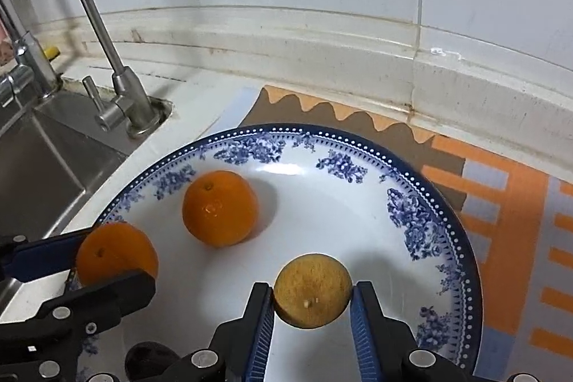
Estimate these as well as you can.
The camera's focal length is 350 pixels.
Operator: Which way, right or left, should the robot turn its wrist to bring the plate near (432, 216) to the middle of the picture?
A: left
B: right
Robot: B
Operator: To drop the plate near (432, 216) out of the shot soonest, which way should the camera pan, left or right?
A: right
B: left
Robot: B
